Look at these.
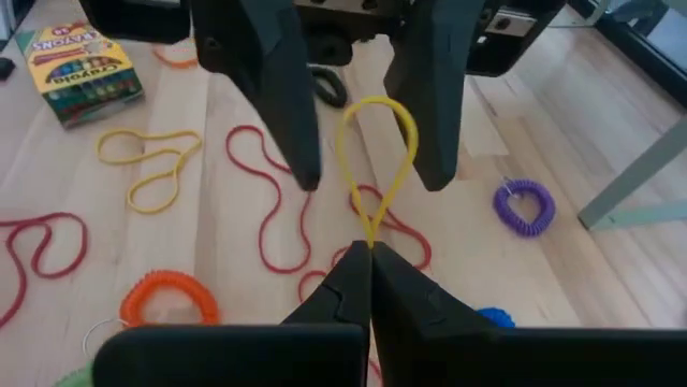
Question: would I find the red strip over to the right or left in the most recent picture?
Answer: Left

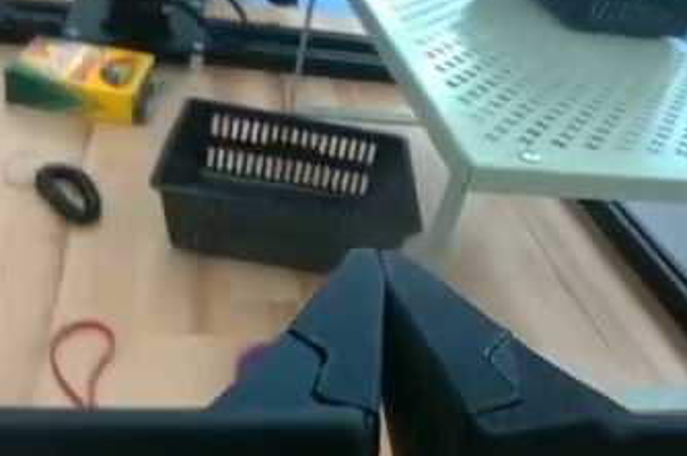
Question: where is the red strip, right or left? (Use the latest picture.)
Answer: Left

